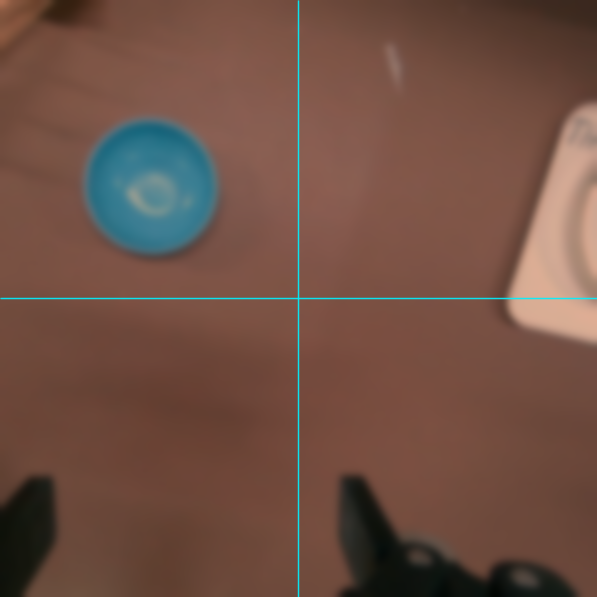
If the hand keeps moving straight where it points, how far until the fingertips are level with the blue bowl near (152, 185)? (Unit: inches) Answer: 14.7
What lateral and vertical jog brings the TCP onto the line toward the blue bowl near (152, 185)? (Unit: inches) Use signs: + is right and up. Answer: (-2.9, +6.2)
